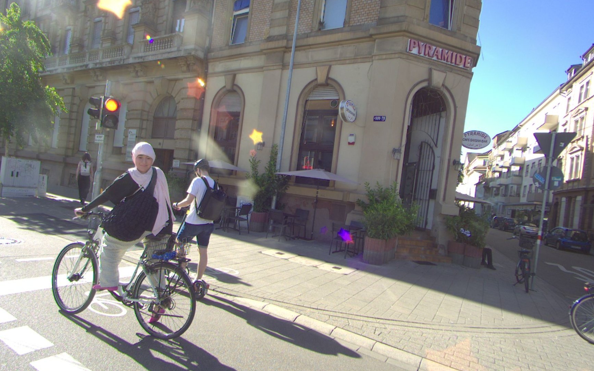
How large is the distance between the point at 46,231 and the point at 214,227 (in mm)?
5274

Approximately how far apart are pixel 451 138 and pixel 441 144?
345 mm

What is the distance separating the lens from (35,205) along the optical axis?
11.0m

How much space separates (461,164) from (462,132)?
1.06 metres

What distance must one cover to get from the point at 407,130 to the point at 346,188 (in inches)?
94.4

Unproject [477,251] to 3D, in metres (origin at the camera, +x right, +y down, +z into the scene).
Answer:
(5.16, 1.80, 9.79)

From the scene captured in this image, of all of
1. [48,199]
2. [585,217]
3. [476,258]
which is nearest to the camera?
[476,258]

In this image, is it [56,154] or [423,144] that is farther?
[56,154]

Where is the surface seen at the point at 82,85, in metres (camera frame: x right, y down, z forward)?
(-11.93, -5.37, 18.52)

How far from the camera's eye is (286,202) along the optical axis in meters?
11.6

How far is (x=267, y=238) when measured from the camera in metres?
9.94

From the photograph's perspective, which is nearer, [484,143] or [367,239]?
[367,239]

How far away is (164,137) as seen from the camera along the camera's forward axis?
15.5 m

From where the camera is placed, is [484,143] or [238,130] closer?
[484,143]

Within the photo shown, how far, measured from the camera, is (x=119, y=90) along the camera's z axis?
54.7 feet

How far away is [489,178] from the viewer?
2989 inches

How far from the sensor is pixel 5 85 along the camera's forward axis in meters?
13.1

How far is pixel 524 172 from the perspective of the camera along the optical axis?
48491 mm

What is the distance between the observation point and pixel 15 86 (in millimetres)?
13168

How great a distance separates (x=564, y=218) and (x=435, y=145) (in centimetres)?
2992

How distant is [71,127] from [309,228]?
16441 mm

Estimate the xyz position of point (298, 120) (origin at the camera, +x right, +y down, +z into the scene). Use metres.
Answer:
(0.04, -2.13, 11.57)

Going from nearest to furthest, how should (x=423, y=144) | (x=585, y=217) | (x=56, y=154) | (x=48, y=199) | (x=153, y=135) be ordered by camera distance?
(x=423, y=144)
(x=48, y=199)
(x=153, y=135)
(x=56, y=154)
(x=585, y=217)
